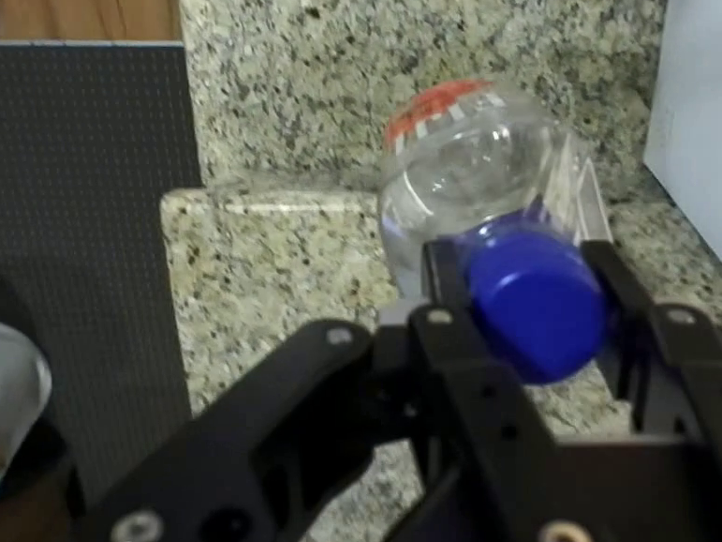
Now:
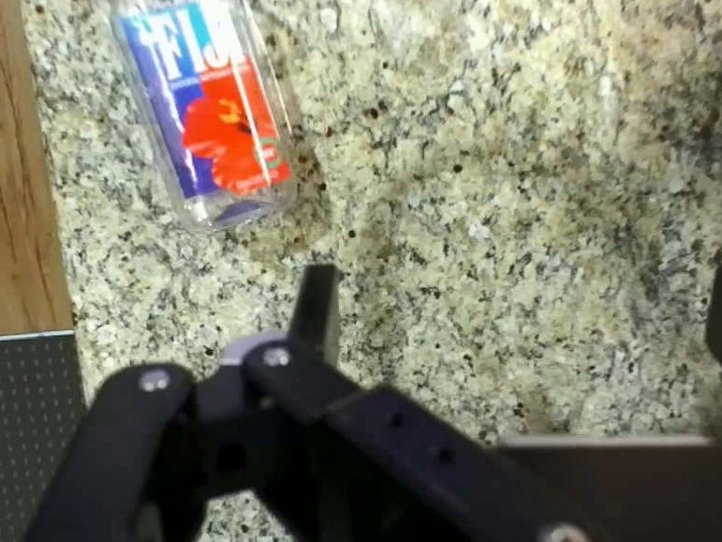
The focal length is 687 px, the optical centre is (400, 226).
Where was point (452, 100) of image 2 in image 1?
out of view
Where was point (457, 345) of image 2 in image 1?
out of view
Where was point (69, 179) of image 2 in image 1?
out of view
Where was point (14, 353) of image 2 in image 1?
[93, 57]
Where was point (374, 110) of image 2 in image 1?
out of view
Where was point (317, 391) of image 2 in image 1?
on the gripper
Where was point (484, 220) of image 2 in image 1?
out of view
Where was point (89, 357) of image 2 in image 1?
out of view
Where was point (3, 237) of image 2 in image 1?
out of view
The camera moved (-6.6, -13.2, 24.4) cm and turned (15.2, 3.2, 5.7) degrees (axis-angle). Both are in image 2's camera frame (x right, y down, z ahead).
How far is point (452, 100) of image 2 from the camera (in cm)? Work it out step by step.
Match in image 1: out of view, so can't triangulate
Estimated depth ≈ 40.4 cm
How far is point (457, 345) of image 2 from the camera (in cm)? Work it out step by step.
Match in image 1: out of view, so can't triangulate
Estimated depth ≈ 42.8 cm
